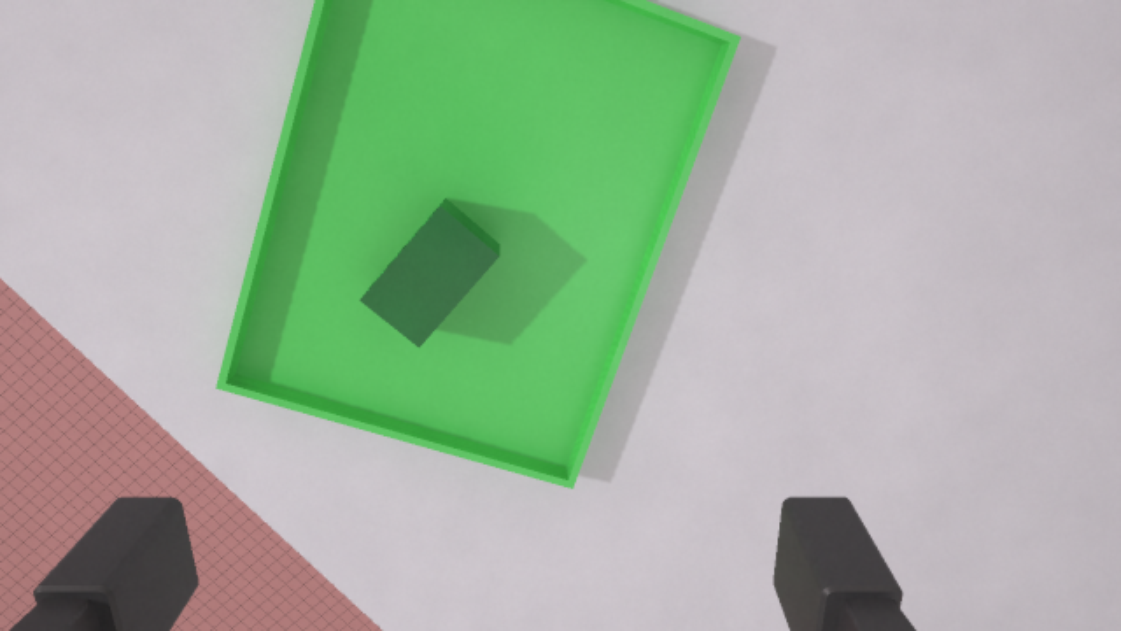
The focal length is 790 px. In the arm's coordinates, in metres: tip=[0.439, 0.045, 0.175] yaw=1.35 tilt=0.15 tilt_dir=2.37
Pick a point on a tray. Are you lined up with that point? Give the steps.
Tray: pixel (515, 155)
Spot straight below the gripper: (495, 256)
Gap right in the image ≈ 0.009 m
Gap up in the image ≈ 0.040 m
Image right, in the arm's axes = (cos(yaw), sin(yaw)) = (cos(1.35), sin(1.35)) = (0.219, 0.976)
Image up, in the arm's axes = (-sin(yaw), cos(yaw)) = (-0.976, 0.219)
Move = gap right · image right + gap up · image up = 0.009 · (0.219, 0.976) + 0.040 · (-0.976, 0.219) = (-0.037, 0.018) m
New position = tip + move = (0.439, 0.045) + (-0.037, 0.018) = (0.402, 0.063) m
Length of the move = √((-0.037)² + 0.018²) = 0.041 m
Lined up (within 0.02 m)? 0.041 ≥ 0.02, so no
